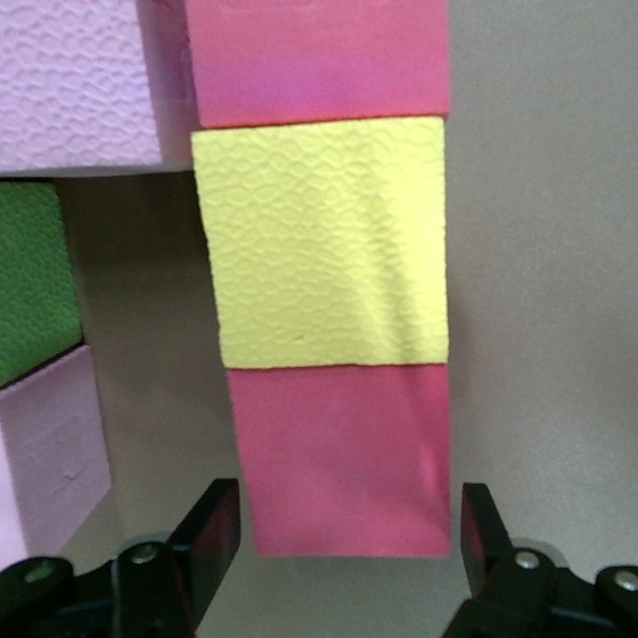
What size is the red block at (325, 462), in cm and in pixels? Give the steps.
True size ≈ 5.9 cm
Edges: (240, 463), (449, 461)
Apparent size = √((449 - 240)² + (463 - 461)²) = 209 px
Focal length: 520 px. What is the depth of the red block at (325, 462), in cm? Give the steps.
Depth = focal length · true size / apparent size = 520 · 5.9 / 209 = 14.7 cm
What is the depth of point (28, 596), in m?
0.096
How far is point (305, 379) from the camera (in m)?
0.137
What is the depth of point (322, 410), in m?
0.140
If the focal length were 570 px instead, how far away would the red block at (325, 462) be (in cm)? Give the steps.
Depth = focal length · true size / apparent size = 570 · 5.9 / 209 = 16.1 cm
